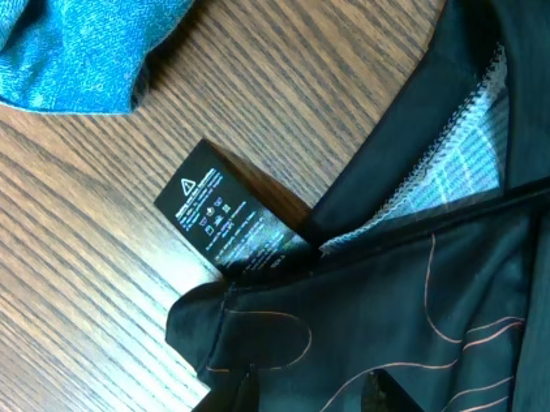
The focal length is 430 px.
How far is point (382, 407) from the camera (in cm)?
7.4
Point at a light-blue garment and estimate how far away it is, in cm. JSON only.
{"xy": [52, 52], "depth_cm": 11.6}
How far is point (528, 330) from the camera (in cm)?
13.0
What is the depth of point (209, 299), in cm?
13.9
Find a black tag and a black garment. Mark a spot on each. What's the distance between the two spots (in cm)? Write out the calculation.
Black tag: pixel (246, 241), depth ≈ 13.9 cm
Black garment: pixel (533, 305), depth ≈ 12.7 cm
Offset across the image ≈ 9.1 cm
Depth offset = 13.9 - 12.7 = 1.2 cm
Total distance = √(offset across the image² + depth offset²) = √(9.1² + 1.2²) = 9.2 cm
